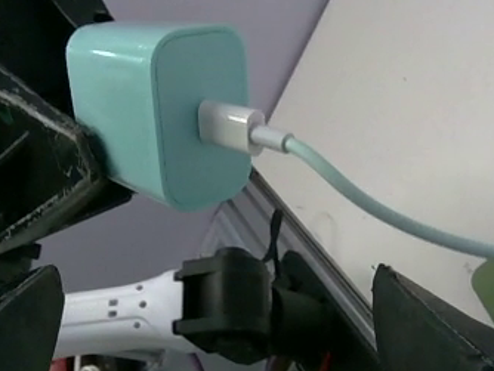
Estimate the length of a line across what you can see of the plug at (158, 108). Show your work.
Physical size ~ 3.9 cm
Edges: (156, 25), (161, 200)
Apparent size = sqrt((161 - 156)**2 + (200 - 25)**2) = 175 px
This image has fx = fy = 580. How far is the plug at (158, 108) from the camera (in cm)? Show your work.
Distance = focal length * physical size / apparent size = 580 * 3.9 / 175 = 12.9 cm
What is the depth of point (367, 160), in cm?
58.1
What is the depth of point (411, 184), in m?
0.52
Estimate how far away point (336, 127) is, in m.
0.64
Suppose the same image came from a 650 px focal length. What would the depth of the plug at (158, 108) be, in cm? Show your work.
Distance = focal length * physical size / apparent size = 650 * 3.9 / 175 = 14.5 cm
